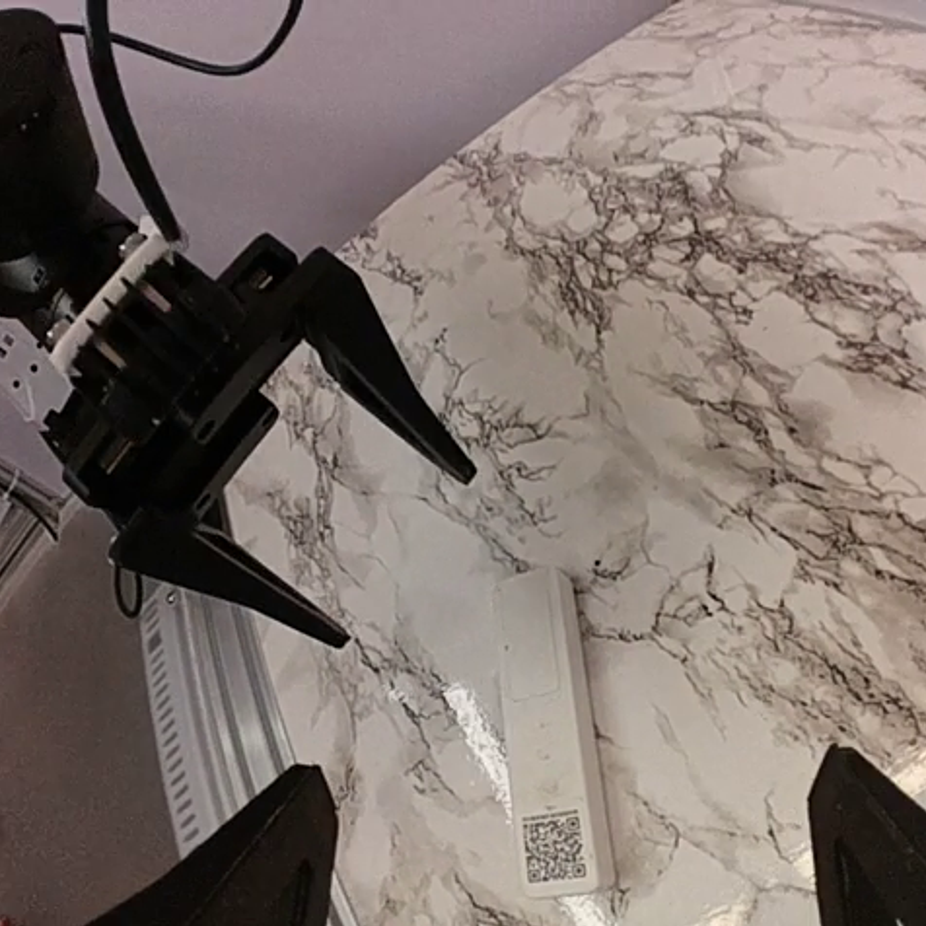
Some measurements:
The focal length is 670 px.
Prompt: In the wrist-mounted camera's picture, how far above or below the tool's aim does the white remote control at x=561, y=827 appear? A rough figure will do.
Response: Down 15 centimeters.

Prompt: Teleop check — nudging the hand 20 centimeters forward, would it still be short of the white remote control? Write 1 for yes and 0 for no.
Response: 0

